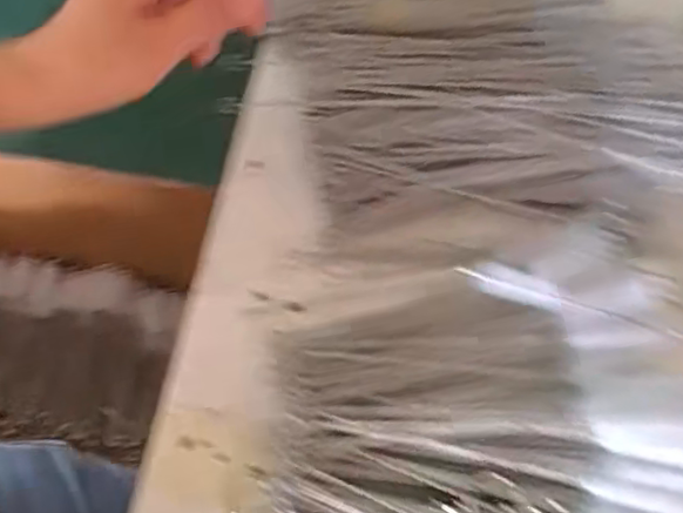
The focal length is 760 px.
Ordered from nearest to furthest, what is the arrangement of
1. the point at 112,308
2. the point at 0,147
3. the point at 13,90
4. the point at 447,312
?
the point at 13,90
the point at 447,312
the point at 0,147
the point at 112,308

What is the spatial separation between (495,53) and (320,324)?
196 millimetres

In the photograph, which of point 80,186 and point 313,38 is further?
point 80,186

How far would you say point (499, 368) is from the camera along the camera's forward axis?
401 millimetres

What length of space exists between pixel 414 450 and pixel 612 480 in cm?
9.2

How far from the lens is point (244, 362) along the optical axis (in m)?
0.41

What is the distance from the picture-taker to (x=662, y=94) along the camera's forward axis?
474 mm

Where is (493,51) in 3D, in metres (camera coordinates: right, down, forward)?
(0.089, -0.122, 0.481)

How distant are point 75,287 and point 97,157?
0.26 meters

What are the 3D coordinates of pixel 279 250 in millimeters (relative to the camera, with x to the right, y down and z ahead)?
(-36, -3, 438)

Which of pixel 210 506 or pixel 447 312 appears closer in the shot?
pixel 210 506

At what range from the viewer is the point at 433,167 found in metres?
0.45

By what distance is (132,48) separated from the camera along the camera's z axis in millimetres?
349

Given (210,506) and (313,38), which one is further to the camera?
(313,38)

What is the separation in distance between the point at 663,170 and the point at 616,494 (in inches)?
7.60

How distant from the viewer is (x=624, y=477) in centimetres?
36.8

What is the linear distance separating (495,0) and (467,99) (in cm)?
8.9

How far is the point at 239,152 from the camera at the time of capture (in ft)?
1.50

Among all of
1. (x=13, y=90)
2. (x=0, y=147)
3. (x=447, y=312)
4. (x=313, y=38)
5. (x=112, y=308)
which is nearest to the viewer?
(x=13, y=90)

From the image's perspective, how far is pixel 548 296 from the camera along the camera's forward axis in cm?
39.5

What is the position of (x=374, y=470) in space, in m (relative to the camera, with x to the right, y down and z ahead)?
(0.016, 0.107, 0.375)

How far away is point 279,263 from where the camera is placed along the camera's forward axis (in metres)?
0.44
